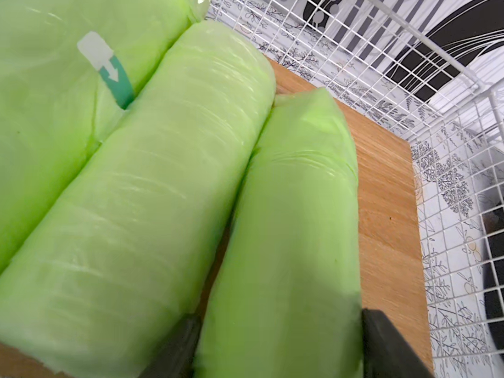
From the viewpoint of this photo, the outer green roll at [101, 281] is 7.8 cm away.
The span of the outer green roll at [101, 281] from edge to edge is 4.7 cm.
